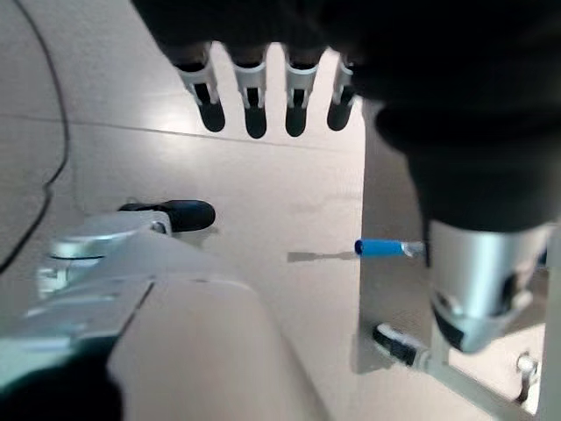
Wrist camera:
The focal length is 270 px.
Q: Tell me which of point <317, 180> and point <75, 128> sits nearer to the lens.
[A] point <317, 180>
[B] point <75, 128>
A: [B] point <75, 128>
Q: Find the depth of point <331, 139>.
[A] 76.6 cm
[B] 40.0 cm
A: [A] 76.6 cm
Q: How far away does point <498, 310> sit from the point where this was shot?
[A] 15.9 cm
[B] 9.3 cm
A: [B] 9.3 cm
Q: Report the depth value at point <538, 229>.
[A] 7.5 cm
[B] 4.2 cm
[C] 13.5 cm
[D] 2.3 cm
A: [A] 7.5 cm
